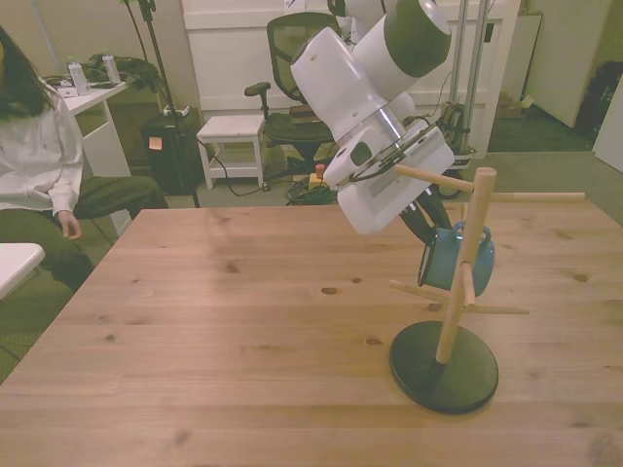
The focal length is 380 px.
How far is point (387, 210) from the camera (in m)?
0.499
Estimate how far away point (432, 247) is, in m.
0.544
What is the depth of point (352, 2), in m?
0.671
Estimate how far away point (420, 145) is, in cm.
54.7
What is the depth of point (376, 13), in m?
0.665
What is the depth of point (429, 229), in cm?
53.1
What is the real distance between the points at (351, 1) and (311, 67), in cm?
27.9
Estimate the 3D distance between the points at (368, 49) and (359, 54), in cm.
1.7
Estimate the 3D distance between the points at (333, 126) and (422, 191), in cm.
15.5
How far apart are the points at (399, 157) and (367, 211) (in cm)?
10.4
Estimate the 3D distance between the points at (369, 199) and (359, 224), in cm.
3.4
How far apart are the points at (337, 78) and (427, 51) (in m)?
0.120
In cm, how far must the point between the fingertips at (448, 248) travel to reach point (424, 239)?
4.0
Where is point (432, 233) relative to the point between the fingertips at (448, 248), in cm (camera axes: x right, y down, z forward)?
-2.9, -2.3, -2.0
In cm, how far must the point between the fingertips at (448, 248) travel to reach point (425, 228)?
5.5
